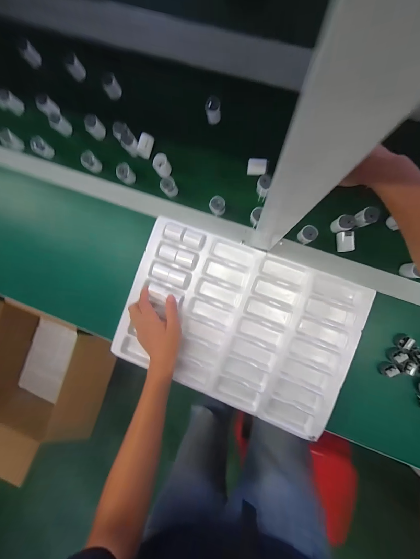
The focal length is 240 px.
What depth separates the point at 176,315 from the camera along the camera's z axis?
1.563 ft

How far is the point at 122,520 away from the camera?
0.34 m

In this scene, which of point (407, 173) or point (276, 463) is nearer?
point (407, 173)

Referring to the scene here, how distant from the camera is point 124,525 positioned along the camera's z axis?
0.34 meters

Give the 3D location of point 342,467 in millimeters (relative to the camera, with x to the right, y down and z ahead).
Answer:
(404, 571, 716)

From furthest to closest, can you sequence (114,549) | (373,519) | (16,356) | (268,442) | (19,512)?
(19,512) → (16,356) → (373,519) → (268,442) → (114,549)

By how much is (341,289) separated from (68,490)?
1.75m

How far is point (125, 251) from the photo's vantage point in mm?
791

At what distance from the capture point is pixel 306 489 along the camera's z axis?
1.545ft

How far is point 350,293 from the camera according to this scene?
0.47m

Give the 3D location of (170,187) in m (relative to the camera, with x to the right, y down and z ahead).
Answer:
(-0.084, -0.195, 0.497)

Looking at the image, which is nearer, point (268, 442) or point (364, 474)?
point (268, 442)

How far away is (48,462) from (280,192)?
1790 millimetres

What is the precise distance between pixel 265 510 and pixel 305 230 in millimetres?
508

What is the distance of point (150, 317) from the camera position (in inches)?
18.36

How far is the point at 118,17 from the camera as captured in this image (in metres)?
0.64

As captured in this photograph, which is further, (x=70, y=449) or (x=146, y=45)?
(x=70, y=449)

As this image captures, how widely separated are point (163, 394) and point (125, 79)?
884 mm

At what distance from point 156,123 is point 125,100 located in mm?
123

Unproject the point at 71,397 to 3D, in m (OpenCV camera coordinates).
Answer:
(-0.541, 0.464, 0.923)

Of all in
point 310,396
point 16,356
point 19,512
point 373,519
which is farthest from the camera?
point 19,512

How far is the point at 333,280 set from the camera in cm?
48.5

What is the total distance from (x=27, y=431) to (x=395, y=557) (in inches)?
53.84
